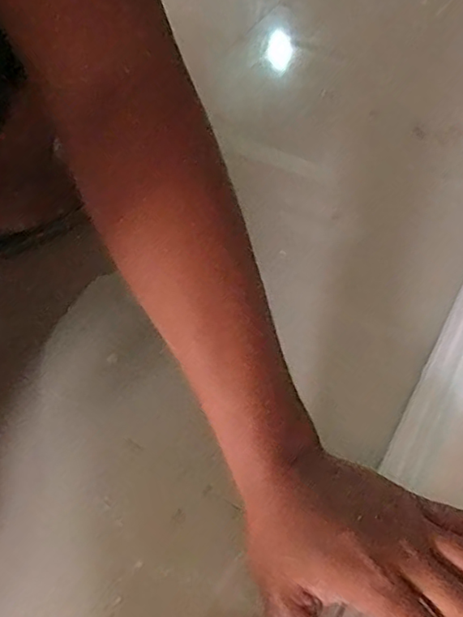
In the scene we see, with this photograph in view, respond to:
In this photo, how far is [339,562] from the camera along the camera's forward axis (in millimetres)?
292

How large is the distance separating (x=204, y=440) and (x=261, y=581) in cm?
11.4

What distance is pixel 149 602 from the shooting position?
35.5 centimetres

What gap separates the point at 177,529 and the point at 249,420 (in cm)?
10.9

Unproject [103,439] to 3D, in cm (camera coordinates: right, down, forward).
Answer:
(-9.3, 9.7, 43.0)

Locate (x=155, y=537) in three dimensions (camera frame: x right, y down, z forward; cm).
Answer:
(-4.8, 14.9, 37.9)

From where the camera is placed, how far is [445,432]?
0.386 m

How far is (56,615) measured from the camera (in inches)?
14.23

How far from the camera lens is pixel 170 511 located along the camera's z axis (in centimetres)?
38.6

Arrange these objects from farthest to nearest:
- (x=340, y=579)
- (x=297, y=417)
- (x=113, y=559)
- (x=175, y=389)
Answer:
(x=175, y=389) > (x=113, y=559) > (x=297, y=417) > (x=340, y=579)

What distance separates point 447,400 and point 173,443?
0.198 m

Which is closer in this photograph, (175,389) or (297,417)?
(297,417)

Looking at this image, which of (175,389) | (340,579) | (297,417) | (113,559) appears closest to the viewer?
(340,579)

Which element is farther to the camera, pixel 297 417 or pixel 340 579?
pixel 297 417

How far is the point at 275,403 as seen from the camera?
0.332m

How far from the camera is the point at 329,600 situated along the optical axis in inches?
11.72

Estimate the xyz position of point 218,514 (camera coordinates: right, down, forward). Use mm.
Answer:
(-7, 135, 377)

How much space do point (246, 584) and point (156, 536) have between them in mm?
67

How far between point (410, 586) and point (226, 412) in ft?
0.426

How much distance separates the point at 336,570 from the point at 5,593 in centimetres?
21.8

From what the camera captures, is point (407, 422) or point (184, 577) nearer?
point (184, 577)

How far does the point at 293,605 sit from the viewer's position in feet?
0.980

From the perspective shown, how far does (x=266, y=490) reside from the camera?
31.7 centimetres
